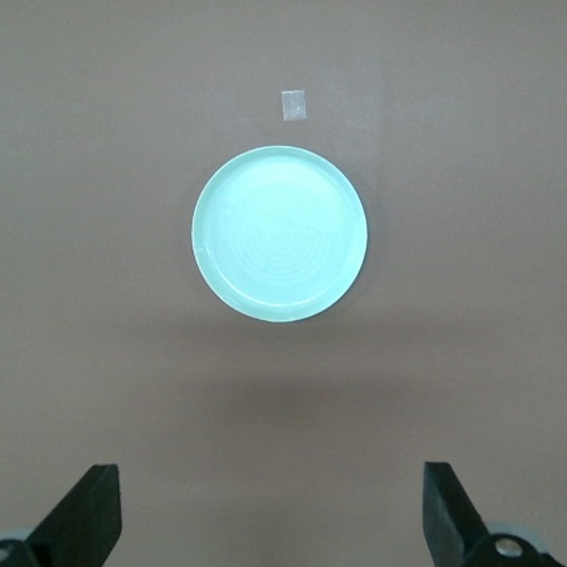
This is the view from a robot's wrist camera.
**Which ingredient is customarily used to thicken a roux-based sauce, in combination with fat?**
Wheat flour.

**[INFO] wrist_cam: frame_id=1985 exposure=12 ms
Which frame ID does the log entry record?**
Frame ID 1985.

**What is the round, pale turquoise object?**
It appears to be a plate.

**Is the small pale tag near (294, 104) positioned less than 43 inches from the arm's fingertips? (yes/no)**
Yes.

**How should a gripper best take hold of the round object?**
Gently, by its rim.

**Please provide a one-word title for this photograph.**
Tableware

